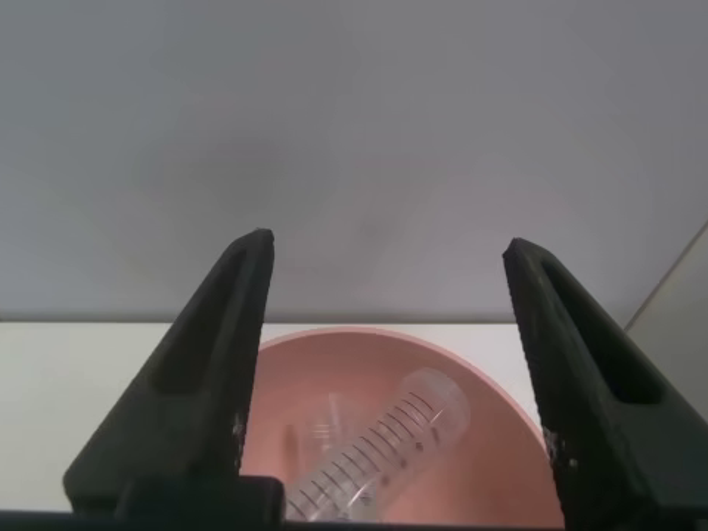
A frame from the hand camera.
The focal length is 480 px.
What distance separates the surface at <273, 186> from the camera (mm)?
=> 218
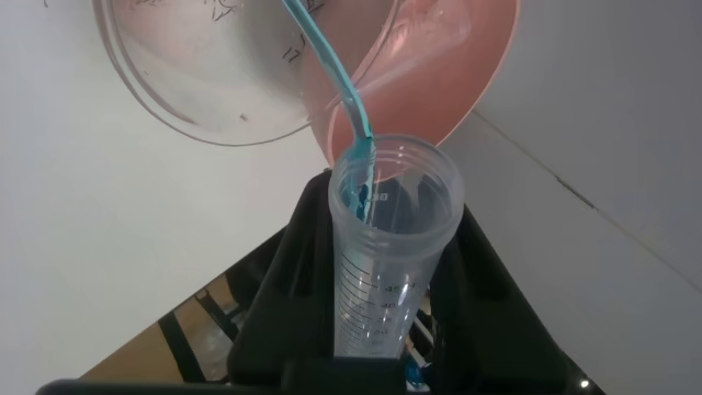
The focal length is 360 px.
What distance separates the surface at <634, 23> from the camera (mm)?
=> 222
